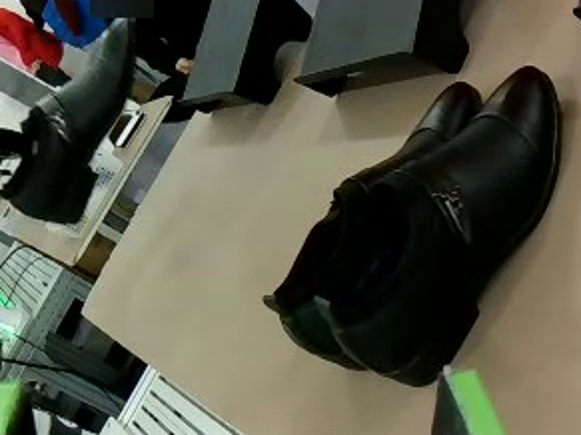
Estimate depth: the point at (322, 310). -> The point at (322, 310) lies at roughly 19.7 in from the camera.
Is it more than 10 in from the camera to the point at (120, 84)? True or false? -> true
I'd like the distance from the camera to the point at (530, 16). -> From the lens, the point at (530, 16) is about 25.8 in away.
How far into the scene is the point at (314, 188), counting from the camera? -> The z-distance from the camera to the point at (314, 188) is 32.1 in.
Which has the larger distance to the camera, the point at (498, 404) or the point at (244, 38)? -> In terms of distance to the camera, between the point at (498, 404) and the point at (244, 38) the larger belongs to the point at (244, 38).
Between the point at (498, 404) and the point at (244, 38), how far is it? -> The distance of the point at (244, 38) from the point at (498, 404) is about 28.5 in.
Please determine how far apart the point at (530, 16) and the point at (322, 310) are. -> Measured in 3D, the distance from the point at (530, 16) to the point at (322, 310) is 14.4 in.
